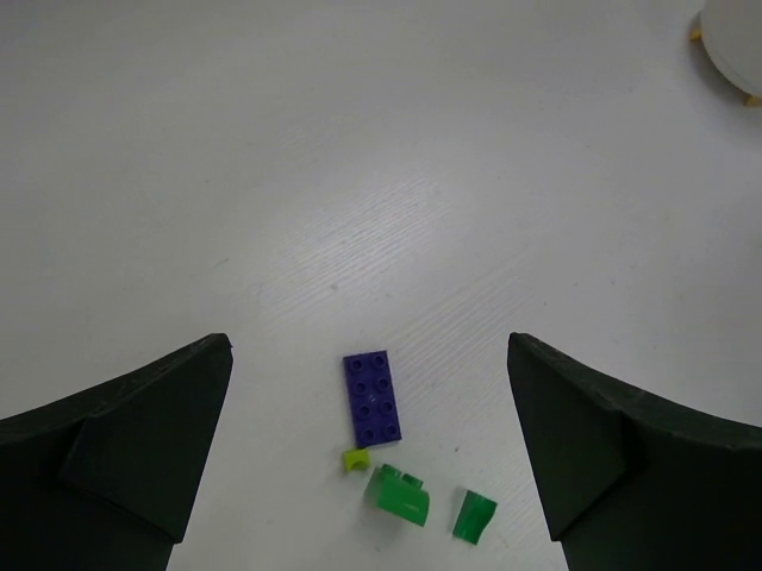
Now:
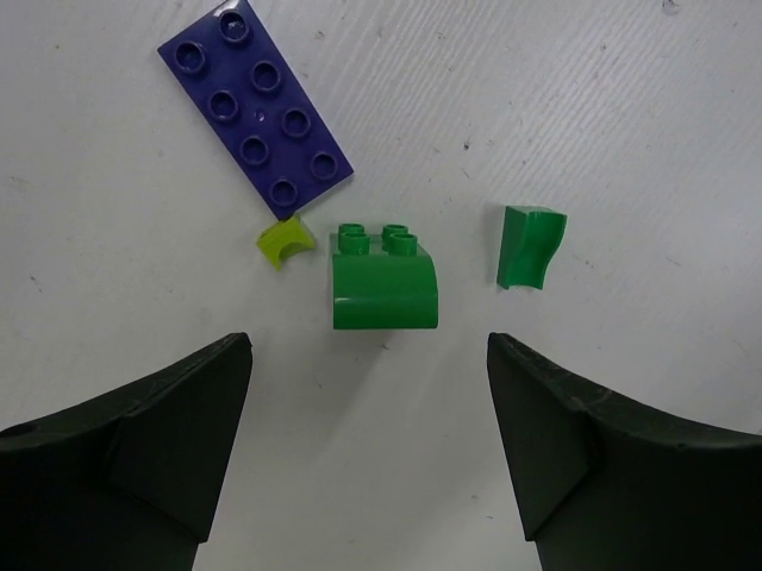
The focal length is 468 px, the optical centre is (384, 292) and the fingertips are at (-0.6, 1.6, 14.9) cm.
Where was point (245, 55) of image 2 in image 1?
[378, 373]
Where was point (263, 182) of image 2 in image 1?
[361, 427]
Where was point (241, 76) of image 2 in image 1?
[372, 380]
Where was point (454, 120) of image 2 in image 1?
[454, 435]
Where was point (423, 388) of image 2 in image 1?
out of view
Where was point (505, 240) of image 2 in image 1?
[462, 509]
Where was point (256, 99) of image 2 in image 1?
[374, 391]
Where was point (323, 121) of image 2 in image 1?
[396, 411]
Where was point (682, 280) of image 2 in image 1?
out of view
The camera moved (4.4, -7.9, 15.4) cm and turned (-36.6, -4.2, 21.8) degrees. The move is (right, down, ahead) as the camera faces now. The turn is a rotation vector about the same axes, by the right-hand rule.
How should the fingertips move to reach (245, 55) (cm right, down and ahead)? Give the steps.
Match in image 1: (378, 373)
Lens distortion: small
Without the rotation = (378, 373) rotated by (36.6, 4.2, -21.8) degrees = (385, 52)
Disparity in x = 385 - 245 = 140 px
Pixels from centre = 385 - 384 = 1 px
Depth = (focal length * move right - pixels from centre * move ahead) / disparity = (468 * 4.4 - 1 * 15.4) / 140 = (2059.2 - 15.4) / 140 = 2043.8 / 140 = 14.6 cm
Right of the camera = (x - centre x) * depth / focal length = (245 - 384) * 14.6 / 468 = -4.3 cm
Down from the camera = (y - centre y) * depth / focal length = (55 - 292) * 14.6 / 468 = -7.4 cm
Offset = (right, down, depth) - fingertips = (-4.3, -7.4, 14.6) - (-0.6, 1.6, 14.9) = (-3.7, -9.0, -0.3) cm
Between the fingers? no
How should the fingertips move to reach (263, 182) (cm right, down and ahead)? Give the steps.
Match in image 1: (361, 427)
Lens distortion: small
Without the rotation = (361, 427) rotated by (36.6, 4.2, -21.8) degrees = (389, 116)
Disparity in x = 389 - 263 = 126 px
Pixels from centre = 389 - 384 = 5 px
Depth = (focal length * move right - pixels from centre * move ahead) / disparity = (468 * 4.4 - 5 * 15.4) / 126 = (2059.2 - 77) / 126 = 1982.2 / 126 = 15.7 cm
Right of the camera = (x - centre x) * depth / focal length = (263 - 384) * 15.7 / 468 = -4.1 cm
Down from the camera = (y - centre y) * depth / focal length = (182 - 292) * 15.7 / 468 = -3.7 cm
Offset = (right, down, depth) - fingertips = (-4.1, -3.7, 15.7) - (-0.6, 1.6, 14.9) = (-3.5, -5.3, 0.8) cm
Between the fingers? no
